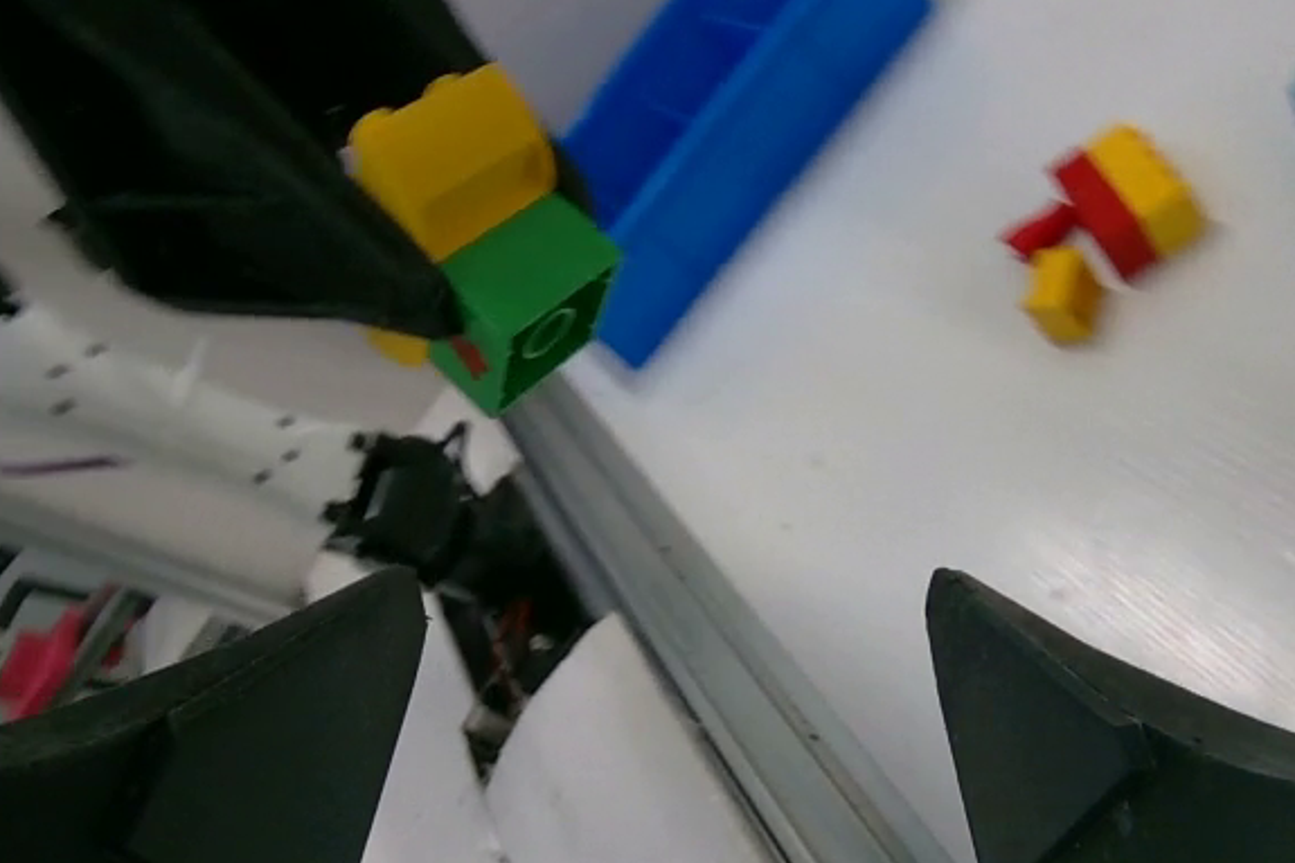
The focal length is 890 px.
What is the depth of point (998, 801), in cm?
11.3
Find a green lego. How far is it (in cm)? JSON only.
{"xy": [534, 278], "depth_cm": 16.1}
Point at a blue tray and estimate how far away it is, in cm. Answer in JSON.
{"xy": [780, 30], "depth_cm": 56.9}
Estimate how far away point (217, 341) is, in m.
0.747
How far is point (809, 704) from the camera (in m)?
0.432
